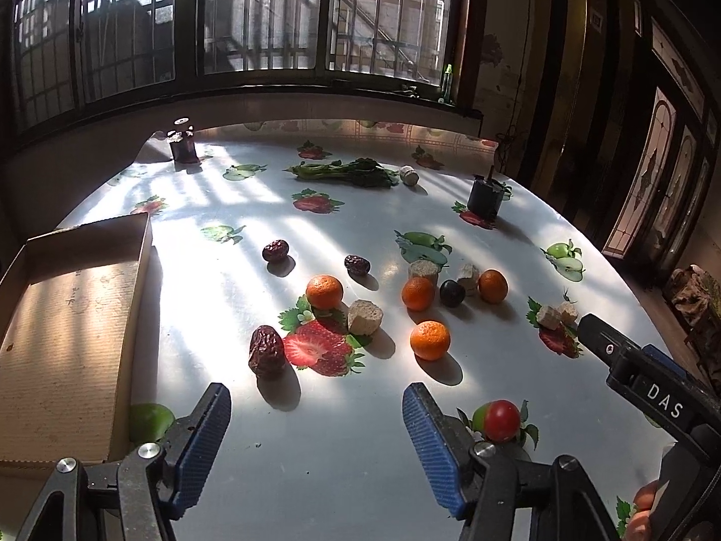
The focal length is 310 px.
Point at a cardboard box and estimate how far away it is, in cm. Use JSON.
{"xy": [61, 361], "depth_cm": 20.7}
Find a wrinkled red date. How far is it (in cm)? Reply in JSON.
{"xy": [267, 354], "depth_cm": 21.2}
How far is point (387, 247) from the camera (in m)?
0.359
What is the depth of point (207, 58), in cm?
102.2
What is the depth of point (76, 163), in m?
1.110
